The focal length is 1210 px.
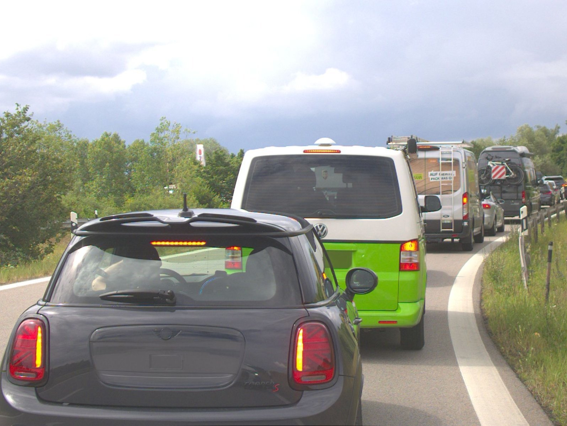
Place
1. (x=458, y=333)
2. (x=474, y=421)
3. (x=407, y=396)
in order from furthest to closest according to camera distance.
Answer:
1. (x=458, y=333)
2. (x=407, y=396)
3. (x=474, y=421)

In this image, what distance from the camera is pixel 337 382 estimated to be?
5.32m

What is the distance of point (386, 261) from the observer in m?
10.8

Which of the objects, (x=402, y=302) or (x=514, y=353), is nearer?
(x=402, y=302)

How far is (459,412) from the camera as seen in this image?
8.49m

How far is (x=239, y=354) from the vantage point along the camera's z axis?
5.26 meters

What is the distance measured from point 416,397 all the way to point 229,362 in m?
4.01

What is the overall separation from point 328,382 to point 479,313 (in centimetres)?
1002

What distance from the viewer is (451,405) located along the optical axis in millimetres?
8695

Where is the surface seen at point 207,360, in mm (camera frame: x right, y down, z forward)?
(-328, 634, 5253)

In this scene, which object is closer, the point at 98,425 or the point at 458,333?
the point at 98,425

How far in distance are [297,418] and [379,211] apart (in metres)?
5.82

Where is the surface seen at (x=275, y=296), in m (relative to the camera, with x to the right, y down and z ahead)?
(-0.04, 0.36, 5.27)

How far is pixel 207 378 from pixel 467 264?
19253 mm

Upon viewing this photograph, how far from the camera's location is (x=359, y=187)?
35.3ft

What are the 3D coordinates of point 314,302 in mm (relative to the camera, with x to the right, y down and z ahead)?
(134, 385, 5289)

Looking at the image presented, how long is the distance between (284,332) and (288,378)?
0.65ft

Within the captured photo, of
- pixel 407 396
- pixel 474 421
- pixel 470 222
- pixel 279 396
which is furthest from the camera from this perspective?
pixel 470 222

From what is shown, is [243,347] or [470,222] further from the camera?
[470,222]

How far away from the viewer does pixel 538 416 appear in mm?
8420

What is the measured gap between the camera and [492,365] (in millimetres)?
10763

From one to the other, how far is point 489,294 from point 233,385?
1266cm

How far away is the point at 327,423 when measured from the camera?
5.24 m
